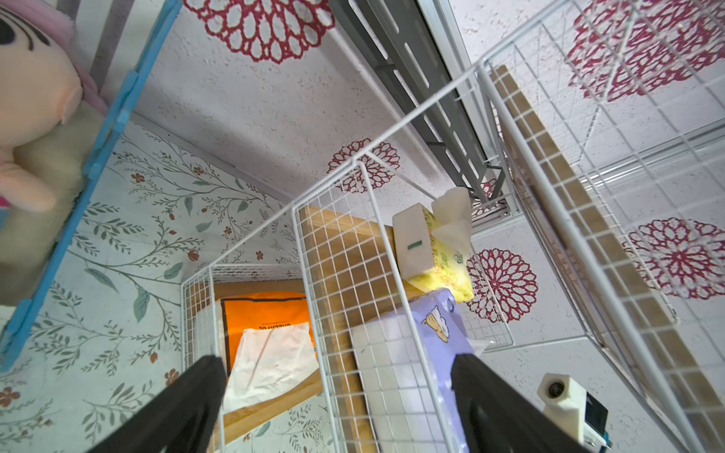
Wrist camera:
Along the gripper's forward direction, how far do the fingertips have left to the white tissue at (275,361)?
15.1 cm

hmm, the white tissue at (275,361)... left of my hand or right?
left

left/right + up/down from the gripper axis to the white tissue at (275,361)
left by 8.7 cm, then down by 20.2 cm

